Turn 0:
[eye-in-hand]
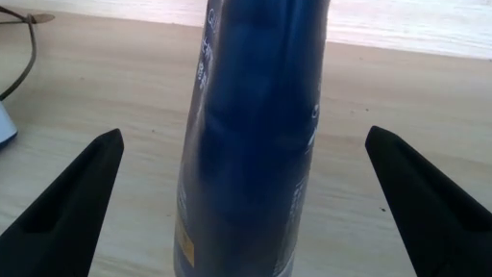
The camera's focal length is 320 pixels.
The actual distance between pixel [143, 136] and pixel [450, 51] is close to 15.7 inches.
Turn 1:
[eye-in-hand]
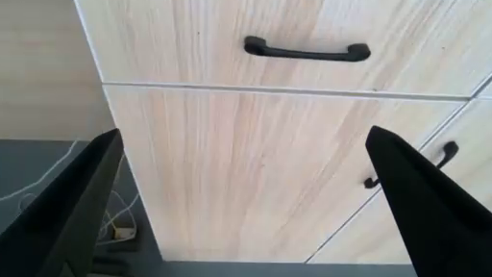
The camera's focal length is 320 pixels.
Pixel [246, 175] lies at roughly 23.8 inches from the camera.
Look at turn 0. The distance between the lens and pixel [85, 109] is 12.2 inches.
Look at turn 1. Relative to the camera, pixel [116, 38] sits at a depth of 12.4 inches.
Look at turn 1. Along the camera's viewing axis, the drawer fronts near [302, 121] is 18.4 inches out.
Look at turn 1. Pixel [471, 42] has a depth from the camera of 14.8 inches.
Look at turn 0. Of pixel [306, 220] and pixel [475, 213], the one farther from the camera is pixel [306, 220].
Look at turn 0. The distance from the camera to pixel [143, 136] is 11.1 inches.
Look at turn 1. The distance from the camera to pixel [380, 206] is 29.7 inches.
